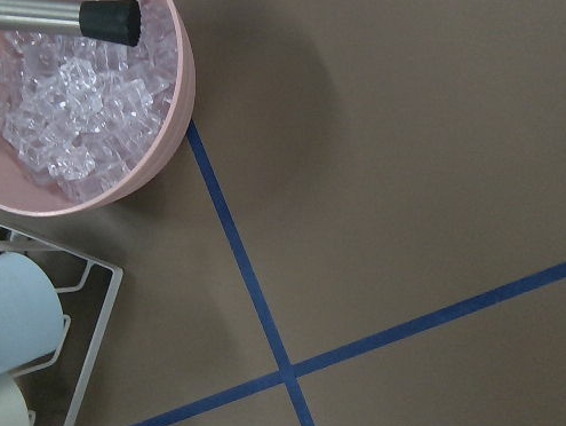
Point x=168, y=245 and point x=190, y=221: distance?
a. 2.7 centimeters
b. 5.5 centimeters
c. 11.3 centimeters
a
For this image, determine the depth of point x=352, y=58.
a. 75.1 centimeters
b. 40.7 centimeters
b
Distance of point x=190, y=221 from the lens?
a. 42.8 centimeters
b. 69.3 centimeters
a
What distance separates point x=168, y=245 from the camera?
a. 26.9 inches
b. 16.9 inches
b
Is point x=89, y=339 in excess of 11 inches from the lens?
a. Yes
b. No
a
